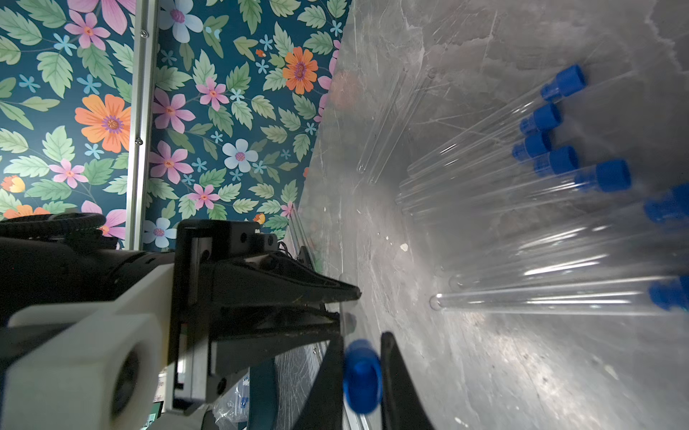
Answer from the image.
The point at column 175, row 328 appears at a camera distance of 0.133 m.
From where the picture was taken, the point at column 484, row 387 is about 0.175 m away.
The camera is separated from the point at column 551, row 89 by 0.160 m.
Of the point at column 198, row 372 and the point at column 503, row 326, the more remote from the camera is the point at column 503, row 326.
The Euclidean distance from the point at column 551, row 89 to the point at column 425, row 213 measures 0.134 m.
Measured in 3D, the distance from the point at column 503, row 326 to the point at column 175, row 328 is 0.207 m.
